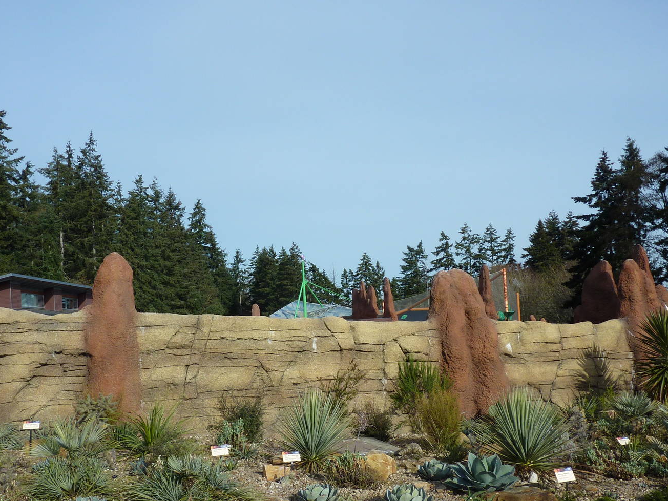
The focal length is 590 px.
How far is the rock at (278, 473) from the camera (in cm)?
490.0
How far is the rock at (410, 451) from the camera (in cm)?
590.0
